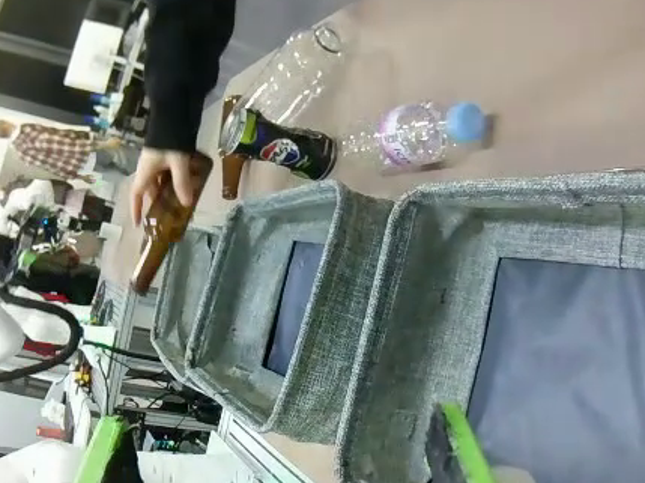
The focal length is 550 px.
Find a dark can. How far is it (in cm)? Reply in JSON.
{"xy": [305, 152], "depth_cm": 63.9}
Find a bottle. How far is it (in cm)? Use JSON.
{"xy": [417, 134], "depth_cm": 43.4}
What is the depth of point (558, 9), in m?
0.355
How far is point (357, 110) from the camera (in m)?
0.618
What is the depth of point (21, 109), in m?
5.287
